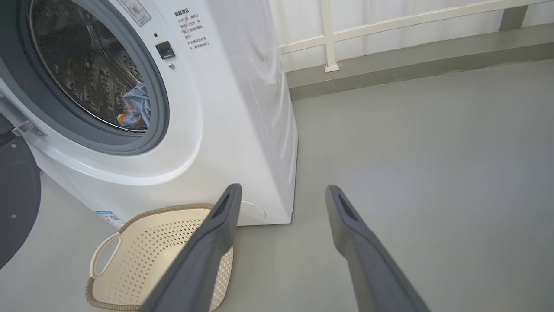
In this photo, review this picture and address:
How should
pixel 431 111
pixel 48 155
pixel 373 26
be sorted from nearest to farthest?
pixel 48 155 < pixel 431 111 < pixel 373 26

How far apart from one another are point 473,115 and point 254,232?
2.394 ft

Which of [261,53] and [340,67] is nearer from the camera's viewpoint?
[261,53]

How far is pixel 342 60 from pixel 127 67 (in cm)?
88.4

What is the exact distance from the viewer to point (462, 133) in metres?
0.583

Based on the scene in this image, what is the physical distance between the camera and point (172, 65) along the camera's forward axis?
30.1 centimetres

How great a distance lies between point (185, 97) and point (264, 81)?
15.2 centimetres

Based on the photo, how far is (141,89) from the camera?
1.376 ft

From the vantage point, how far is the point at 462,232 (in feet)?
1.275

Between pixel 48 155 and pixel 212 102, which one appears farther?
pixel 48 155

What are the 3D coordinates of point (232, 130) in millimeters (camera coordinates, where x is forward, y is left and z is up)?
(344, 73, 41)

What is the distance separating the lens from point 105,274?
17.24 inches

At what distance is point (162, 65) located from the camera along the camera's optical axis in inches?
12.04

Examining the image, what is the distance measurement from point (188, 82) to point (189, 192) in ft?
0.822

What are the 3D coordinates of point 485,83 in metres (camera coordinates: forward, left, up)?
(0.726, -0.747, 0.257)

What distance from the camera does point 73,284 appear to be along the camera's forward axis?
0.554 metres

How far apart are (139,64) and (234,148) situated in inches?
7.47

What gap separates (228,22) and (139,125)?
337 mm

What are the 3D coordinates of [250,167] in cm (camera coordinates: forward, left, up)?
(39.4, 5.0, -2.4)

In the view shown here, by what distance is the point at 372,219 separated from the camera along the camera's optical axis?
18.30 inches

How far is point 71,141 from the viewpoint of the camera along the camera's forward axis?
1.420 ft

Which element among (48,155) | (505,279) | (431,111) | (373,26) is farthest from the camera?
(373,26)

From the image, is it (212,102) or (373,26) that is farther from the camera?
(373,26)
